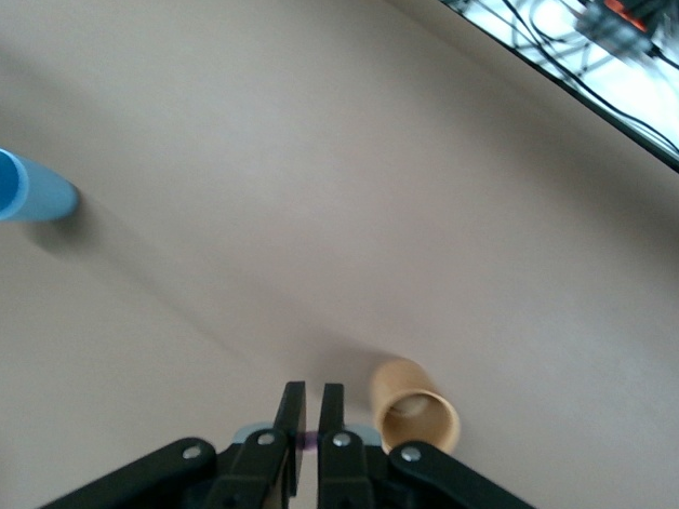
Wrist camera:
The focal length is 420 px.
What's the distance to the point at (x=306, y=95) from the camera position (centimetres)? 54.3
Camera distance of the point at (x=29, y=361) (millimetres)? 549
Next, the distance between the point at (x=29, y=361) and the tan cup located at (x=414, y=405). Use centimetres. 50.5
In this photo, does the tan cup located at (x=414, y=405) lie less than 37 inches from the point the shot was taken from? yep
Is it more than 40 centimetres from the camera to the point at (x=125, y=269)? yep
